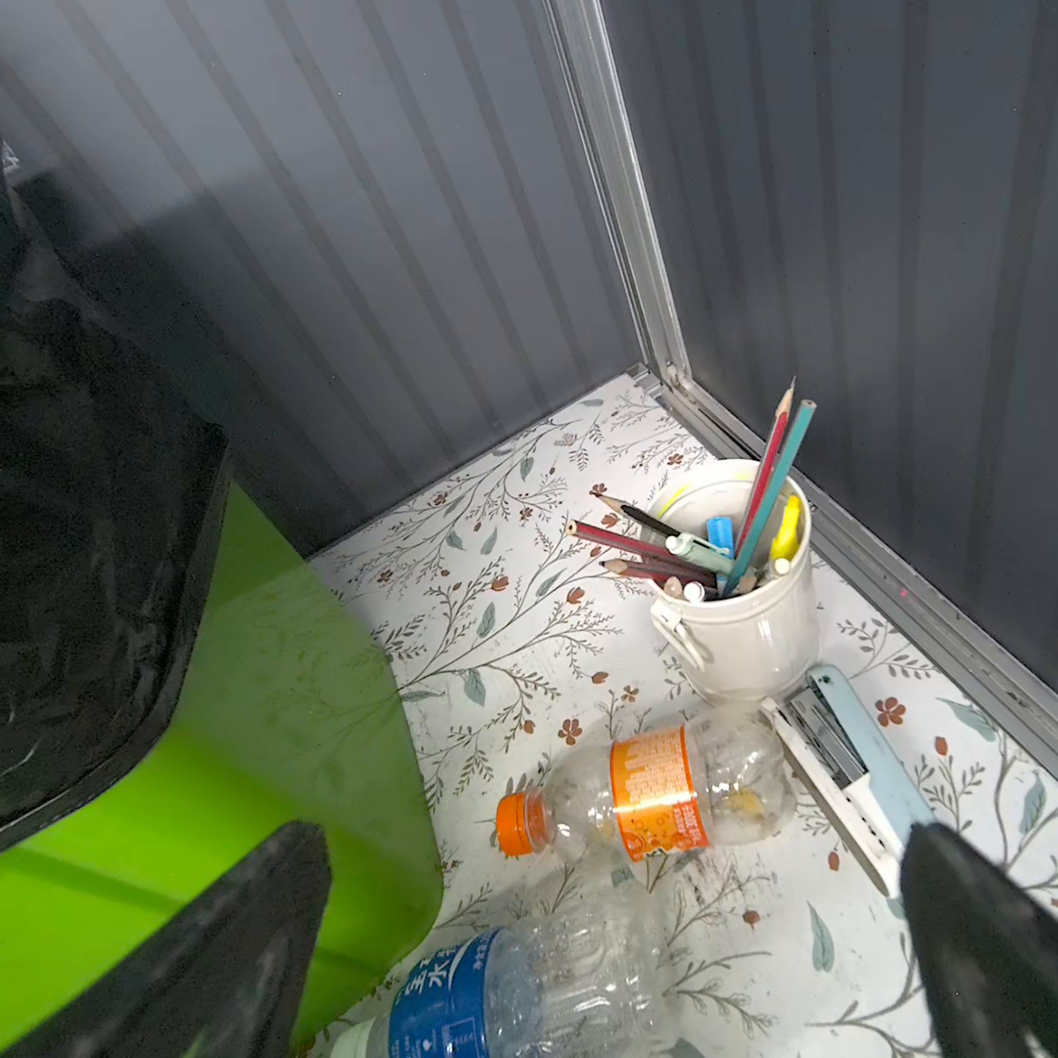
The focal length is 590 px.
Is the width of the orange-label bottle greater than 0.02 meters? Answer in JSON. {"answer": true}
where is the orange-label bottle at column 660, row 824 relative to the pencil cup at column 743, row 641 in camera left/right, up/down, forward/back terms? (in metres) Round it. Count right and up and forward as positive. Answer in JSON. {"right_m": -0.04, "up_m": -0.08, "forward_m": -0.02}
